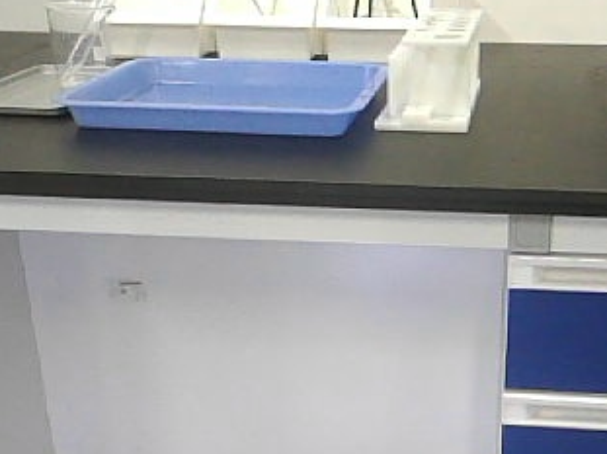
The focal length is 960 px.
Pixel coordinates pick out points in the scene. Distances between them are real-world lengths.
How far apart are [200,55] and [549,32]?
0.540 metres

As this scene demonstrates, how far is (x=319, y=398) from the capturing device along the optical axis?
1.383 metres

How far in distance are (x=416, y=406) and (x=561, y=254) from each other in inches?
21.81

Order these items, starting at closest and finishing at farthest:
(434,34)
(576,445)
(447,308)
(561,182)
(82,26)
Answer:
(561,182), (576,445), (434,34), (82,26), (447,308)

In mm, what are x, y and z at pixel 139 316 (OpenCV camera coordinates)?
(-230, 129, 1392)

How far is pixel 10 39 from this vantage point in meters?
1.590

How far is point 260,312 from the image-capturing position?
135.3 centimetres

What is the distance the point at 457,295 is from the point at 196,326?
0.374 metres

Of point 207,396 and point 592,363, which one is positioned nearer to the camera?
point 592,363

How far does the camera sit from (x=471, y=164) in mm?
901

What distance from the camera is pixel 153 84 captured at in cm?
124.4

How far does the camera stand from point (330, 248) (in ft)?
4.270

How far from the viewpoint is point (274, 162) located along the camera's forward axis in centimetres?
92.8

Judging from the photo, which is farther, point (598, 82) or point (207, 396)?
point (207, 396)

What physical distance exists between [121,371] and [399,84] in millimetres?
650

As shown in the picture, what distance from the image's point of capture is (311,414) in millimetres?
1394

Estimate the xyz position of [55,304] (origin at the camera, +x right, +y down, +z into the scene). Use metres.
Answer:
(-0.348, 0.113, 1.413)

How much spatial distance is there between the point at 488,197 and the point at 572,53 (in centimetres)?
66.9

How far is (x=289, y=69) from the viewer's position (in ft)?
3.994

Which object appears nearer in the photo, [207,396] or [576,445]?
[576,445]

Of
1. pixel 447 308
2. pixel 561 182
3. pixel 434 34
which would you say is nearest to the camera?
pixel 561 182

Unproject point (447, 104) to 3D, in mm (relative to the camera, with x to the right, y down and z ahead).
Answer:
(154, -131, 1029)

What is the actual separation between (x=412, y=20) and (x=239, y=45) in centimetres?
25.0
